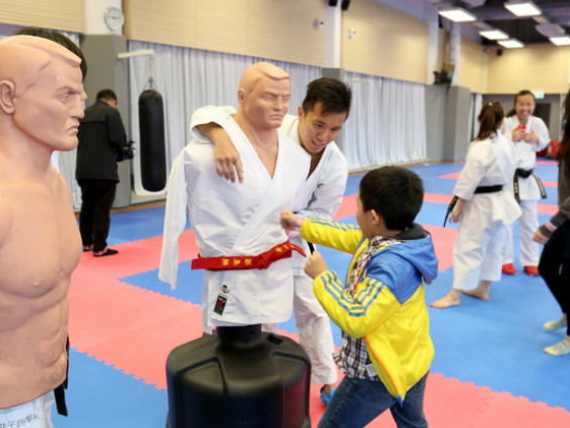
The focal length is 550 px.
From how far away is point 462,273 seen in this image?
12.8 ft

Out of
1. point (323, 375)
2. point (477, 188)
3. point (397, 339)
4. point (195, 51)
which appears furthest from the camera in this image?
point (195, 51)

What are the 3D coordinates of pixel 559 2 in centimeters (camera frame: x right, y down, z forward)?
(632, -487, 1279)

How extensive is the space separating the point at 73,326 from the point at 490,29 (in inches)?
561

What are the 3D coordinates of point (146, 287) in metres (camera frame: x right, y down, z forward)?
(-1.04, 0.55, 4.13)

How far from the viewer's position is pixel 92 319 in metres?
3.46

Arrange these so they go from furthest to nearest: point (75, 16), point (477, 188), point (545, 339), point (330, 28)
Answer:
point (330, 28) → point (75, 16) → point (477, 188) → point (545, 339)

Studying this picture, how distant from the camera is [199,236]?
188 cm

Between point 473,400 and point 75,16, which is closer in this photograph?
point 473,400

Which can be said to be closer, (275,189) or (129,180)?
(275,189)

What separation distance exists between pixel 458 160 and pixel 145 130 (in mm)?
12825

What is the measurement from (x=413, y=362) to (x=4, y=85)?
4.15 ft

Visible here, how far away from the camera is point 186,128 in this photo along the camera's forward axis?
824 cm

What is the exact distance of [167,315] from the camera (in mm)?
3561

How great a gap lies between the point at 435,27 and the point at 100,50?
10.5 metres

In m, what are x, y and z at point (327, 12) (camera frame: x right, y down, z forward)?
(0.83, -3.90, 10.68)

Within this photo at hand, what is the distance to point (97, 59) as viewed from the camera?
665 centimetres

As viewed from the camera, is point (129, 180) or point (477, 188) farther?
point (129, 180)

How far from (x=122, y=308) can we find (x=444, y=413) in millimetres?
2162

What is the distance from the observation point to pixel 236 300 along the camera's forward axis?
1.85m

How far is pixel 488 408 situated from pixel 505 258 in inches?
98.0

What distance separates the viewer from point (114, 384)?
8.72 ft

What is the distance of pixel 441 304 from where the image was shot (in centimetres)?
387
